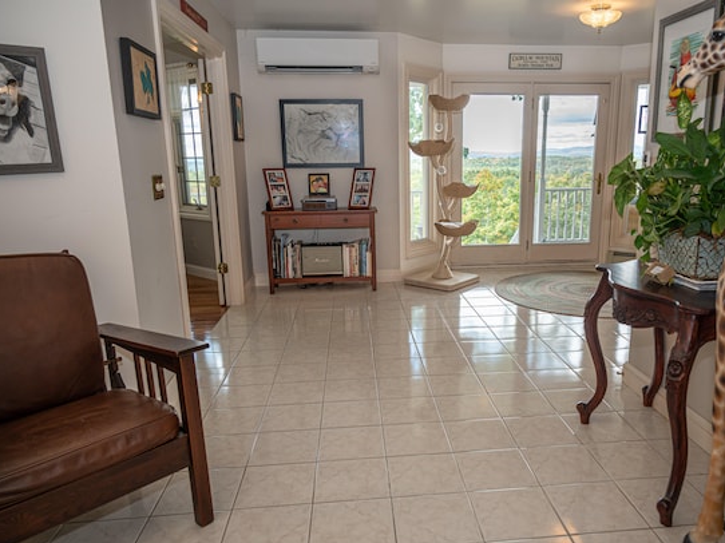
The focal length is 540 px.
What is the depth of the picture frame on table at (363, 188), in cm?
509.4
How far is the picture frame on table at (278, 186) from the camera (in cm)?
498.0
